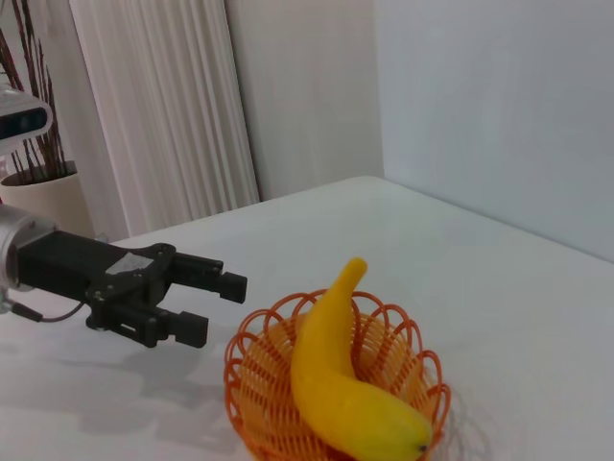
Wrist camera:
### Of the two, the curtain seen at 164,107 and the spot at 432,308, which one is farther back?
The curtain seen at 164,107.

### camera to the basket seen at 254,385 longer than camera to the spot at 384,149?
No.

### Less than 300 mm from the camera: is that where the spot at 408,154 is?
No.

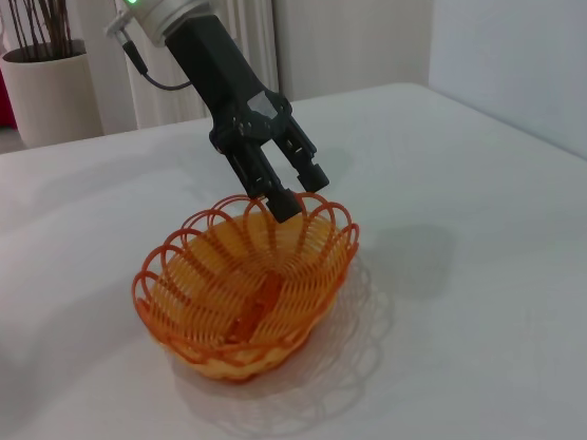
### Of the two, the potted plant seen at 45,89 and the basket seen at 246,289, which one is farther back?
The potted plant.

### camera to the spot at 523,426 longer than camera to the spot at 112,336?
No.

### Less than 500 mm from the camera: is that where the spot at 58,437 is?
Yes.

